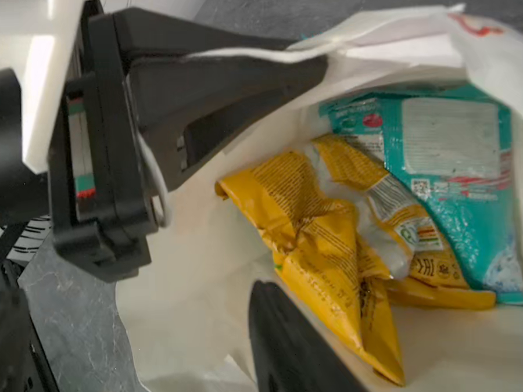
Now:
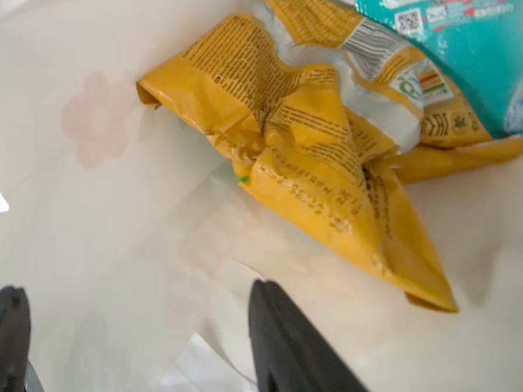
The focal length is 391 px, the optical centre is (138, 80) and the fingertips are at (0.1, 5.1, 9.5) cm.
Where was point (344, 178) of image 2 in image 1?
[344, 281]
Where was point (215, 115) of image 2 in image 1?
[266, 217]
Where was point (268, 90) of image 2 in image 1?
[305, 209]
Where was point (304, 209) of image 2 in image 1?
[314, 295]
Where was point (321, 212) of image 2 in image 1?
[325, 299]
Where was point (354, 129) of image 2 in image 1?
[360, 251]
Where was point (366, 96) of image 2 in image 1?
[376, 232]
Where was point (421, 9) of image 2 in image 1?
[430, 181]
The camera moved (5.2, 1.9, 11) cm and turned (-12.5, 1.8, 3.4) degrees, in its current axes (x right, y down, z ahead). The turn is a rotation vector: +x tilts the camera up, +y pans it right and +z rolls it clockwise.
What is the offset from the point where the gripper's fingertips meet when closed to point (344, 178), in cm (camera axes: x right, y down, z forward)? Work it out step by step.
Match in image 1: (344, 281)
Lens distortion: small, but non-square pixels can throw off triangulation
Depth by eye ≈ 16.4 cm
Right of the camera ≈ 8.7 cm
Down from the camera ≈ 3.8 cm
Offset = (right, down, depth) − fingertips = (8.7, 3.8, 16.4) − (0.1, 5.1, 9.5) = (8.6, -1.3, 6.9) cm
Between the fingers? no
